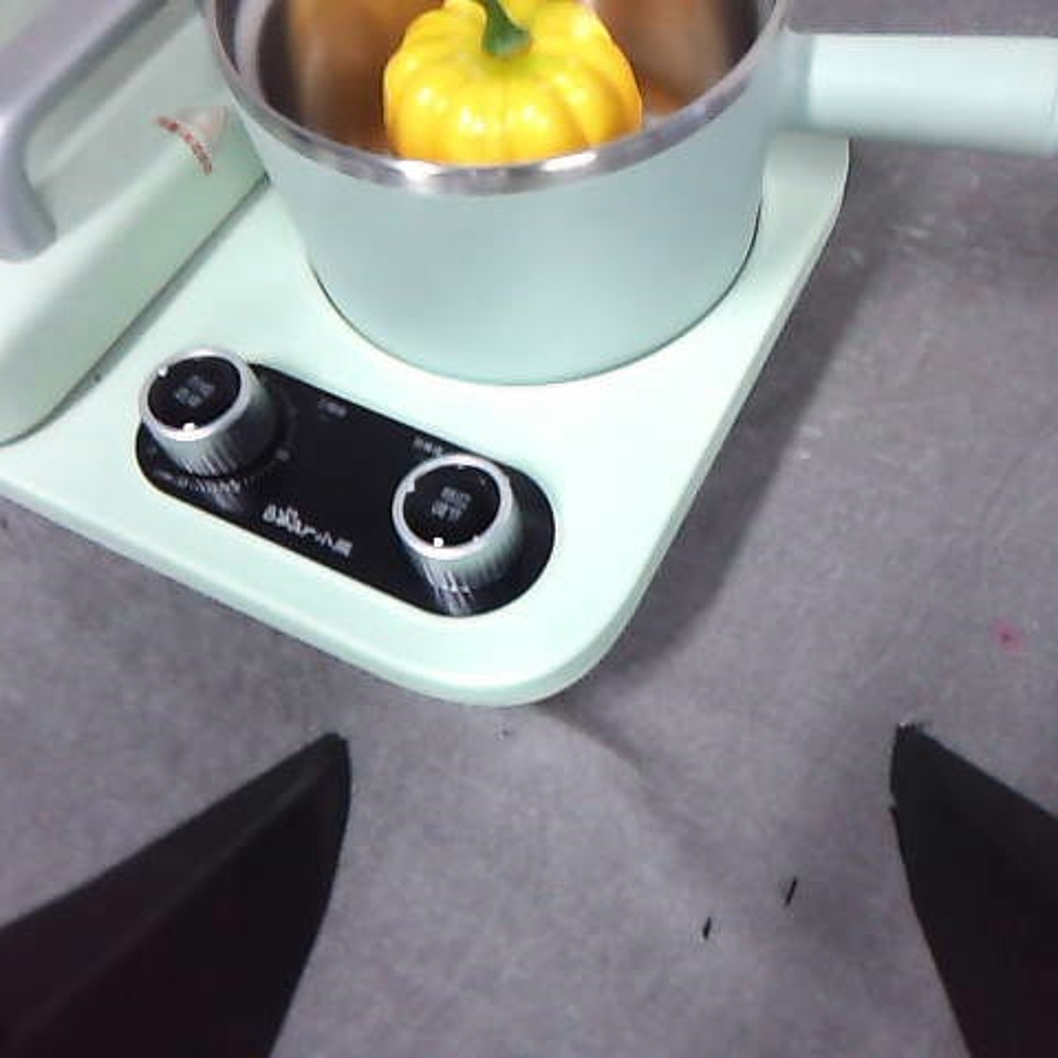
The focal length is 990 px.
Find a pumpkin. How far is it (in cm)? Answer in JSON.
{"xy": [508, 76], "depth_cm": 30.0}
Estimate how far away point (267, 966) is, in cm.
10.0
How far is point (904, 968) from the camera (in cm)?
27.8
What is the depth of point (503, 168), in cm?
23.7
